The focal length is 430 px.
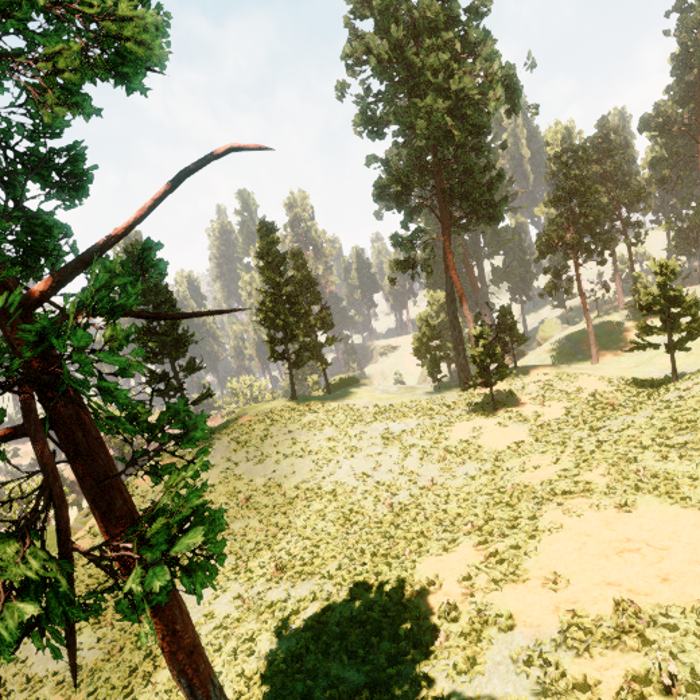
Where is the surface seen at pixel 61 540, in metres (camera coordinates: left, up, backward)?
(2.20, -1.47, -3.42)

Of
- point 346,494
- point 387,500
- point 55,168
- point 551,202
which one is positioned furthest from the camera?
point 551,202

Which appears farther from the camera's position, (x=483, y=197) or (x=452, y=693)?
(x=483, y=197)

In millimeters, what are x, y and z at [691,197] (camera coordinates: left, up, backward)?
(-55054, 24482, -66603)

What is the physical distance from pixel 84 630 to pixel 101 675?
361 centimetres

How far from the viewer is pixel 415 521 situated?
19775 millimetres

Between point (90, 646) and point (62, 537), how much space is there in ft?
69.6

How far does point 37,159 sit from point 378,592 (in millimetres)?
14704

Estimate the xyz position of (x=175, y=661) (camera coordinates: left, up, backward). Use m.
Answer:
(2.43, -4.40, -6.11)

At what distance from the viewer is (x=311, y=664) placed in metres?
12.7

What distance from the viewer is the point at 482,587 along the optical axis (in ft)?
43.1

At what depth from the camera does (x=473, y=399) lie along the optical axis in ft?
113

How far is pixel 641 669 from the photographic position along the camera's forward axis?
27.6 ft

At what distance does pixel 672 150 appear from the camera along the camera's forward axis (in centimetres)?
5467

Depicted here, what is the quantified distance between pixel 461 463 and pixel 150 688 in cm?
1742

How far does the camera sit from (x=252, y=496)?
29644mm

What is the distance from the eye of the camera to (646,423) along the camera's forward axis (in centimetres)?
1864

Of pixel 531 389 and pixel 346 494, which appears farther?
pixel 531 389

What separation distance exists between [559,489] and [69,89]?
18.7 m

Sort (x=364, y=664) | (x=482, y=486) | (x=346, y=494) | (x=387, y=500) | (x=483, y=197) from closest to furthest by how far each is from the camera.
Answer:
1. (x=364, y=664)
2. (x=482, y=486)
3. (x=387, y=500)
4. (x=346, y=494)
5. (x=483, y=197)

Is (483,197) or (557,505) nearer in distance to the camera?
(557,505)

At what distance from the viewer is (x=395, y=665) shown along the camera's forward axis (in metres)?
11.6

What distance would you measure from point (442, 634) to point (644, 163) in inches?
3605
